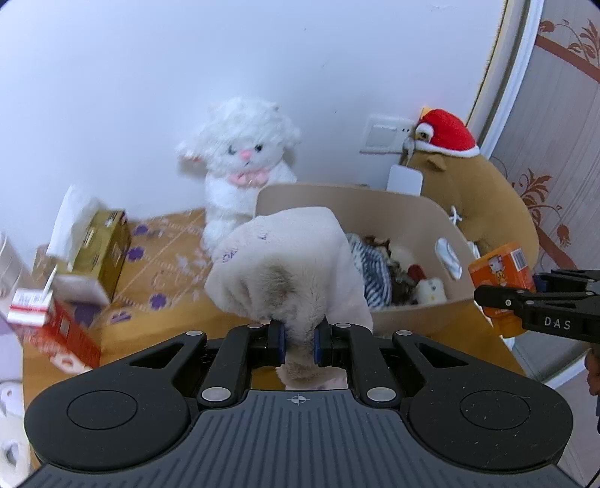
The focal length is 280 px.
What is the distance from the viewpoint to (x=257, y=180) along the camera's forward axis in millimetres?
373

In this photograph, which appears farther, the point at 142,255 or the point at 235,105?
the point at 142,255

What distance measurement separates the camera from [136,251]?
0.402 m

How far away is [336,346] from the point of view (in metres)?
0.098

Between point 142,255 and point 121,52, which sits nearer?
point 121,52

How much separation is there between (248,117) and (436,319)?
345mm

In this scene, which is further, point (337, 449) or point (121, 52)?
point (121, 52)

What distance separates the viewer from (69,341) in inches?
7.98

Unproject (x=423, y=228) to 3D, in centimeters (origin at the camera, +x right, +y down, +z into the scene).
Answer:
(21.3, -2.8, 44.4)

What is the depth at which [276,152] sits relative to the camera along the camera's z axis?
1.222 ft

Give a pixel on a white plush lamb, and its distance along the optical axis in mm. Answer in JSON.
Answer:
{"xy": [243, 161], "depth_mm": 349}

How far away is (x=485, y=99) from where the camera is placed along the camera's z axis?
24.03 inches

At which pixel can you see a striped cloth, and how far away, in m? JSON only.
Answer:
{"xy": [365, 263], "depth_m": 0.348}

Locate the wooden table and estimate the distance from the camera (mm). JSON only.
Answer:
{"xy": [168, 323], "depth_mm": 330}

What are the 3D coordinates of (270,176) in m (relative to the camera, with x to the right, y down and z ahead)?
(-0.039, -0.097, 0.388)

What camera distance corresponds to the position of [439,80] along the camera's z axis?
52.1 centimetres

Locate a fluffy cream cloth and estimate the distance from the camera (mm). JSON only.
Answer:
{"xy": [288, 263], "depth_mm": 117}

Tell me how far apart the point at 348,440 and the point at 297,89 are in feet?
1.576

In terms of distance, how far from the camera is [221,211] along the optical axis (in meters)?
0.377

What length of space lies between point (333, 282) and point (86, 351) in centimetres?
30.4

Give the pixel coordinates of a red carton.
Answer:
(52, 326)

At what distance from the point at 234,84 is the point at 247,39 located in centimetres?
7.5

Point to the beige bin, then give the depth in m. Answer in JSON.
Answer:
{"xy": [408, 210], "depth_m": 0.439}
